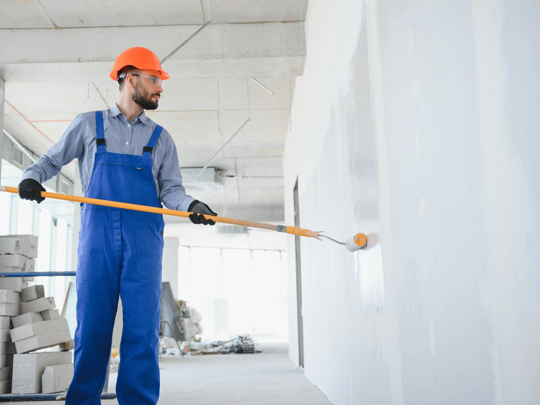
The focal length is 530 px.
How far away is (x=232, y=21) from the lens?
4014 millimetres

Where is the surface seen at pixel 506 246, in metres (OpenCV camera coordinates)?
(0.42, 0.08, 0.94)

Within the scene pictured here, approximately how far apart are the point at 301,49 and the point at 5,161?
433cm

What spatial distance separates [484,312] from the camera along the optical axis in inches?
39.6

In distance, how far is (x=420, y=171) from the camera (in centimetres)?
128

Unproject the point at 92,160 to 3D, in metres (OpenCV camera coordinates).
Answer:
(-0.69, -0.16, 2.04)

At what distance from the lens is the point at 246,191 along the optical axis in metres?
9.56

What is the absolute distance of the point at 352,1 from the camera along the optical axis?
1.96 m

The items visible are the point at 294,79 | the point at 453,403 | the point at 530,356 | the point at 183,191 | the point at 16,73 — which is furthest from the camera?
the point at 294,79

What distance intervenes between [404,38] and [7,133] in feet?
20.6

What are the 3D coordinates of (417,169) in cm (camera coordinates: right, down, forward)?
(36, -8, 130)

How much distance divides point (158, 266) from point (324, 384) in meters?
1.61

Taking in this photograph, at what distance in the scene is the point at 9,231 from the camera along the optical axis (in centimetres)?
787

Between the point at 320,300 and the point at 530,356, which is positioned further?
the point at 320,300

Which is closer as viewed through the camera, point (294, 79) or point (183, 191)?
point (183, 191)

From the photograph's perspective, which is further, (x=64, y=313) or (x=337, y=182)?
(x=64, y=313)

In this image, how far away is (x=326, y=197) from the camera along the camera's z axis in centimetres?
281

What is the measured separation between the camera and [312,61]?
3.45m

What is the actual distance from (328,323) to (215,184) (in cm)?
539

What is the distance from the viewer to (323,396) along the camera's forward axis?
3.09m

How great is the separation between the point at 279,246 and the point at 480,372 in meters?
14.6

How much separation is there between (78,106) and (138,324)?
4.50 m

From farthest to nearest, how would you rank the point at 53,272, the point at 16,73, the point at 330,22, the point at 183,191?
the point at 16,73 > the point at 53,272 > the point at 330,22 > the point at 183,191
